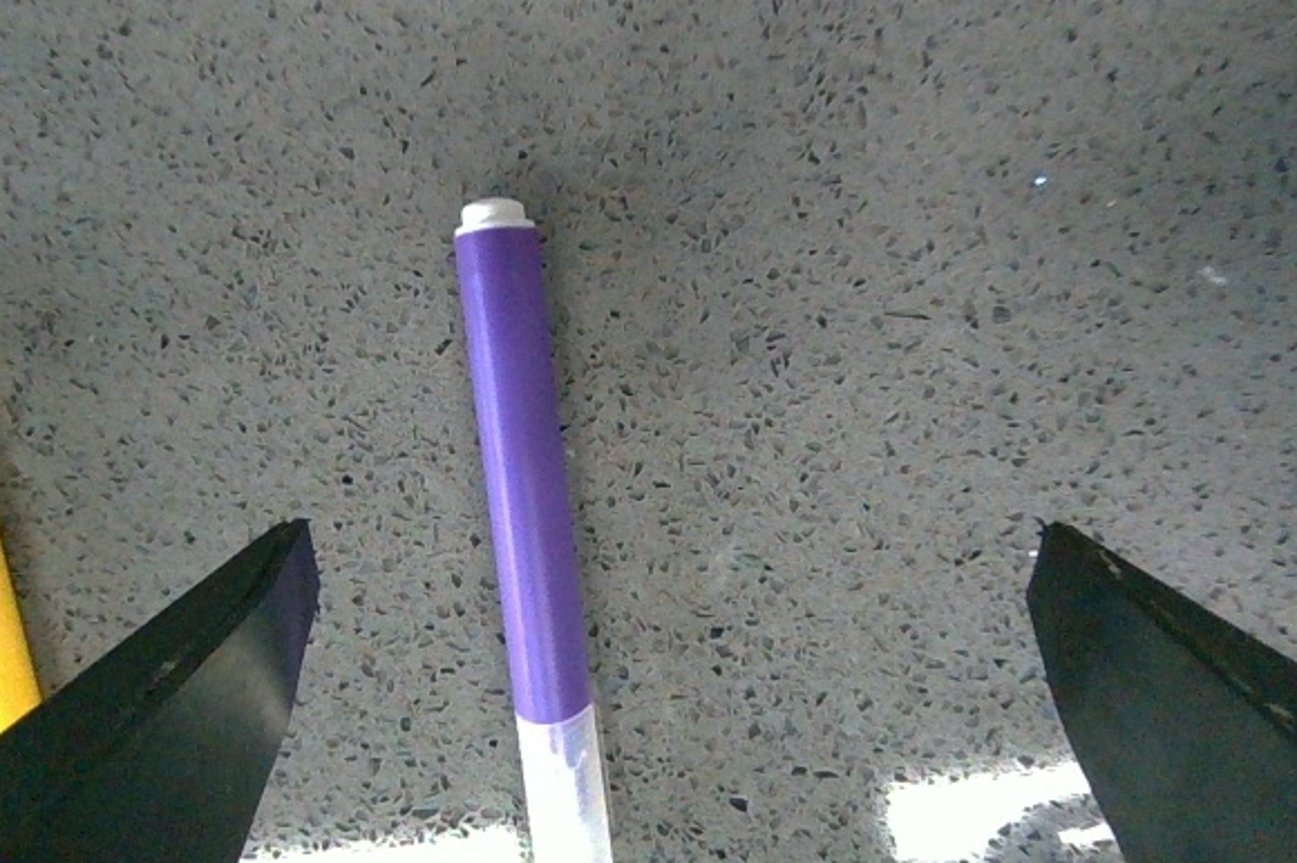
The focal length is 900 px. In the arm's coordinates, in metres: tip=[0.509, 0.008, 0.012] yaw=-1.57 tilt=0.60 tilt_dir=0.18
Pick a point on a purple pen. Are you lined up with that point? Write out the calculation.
Purple pen: pixel (524, 526)
Going straight down, the gripper lands at: (666, 506)
Error right in the picture ≈ -0.026 m
Error up in the picture ≈ -0.003 m
Picture right, in the arm's axes = (cos(yaw), sin(yaw)) = (cos(-1.57), sin(-1.57)) = (0.001, -1.000)
Picture up, in the arm's axes = (-sin(yaw), cos(yaw)) = (1.000, 0.001)
Move = error right × picture right + error up × picture up = -0.026 × (0.001, -1.000) + (-0.003) × (1.000, 0.001) = (-0.003, 0.026) m
Goal = tip + move = (0.509, 0.008) + (-0.003, 0.026) = (0.506, 0.034) m
Length of the move = √((-0.003)² + 0.026²) = 0.026 m
Lined up (within 0.02 m)? 0.026 ≥ 0.02, so no
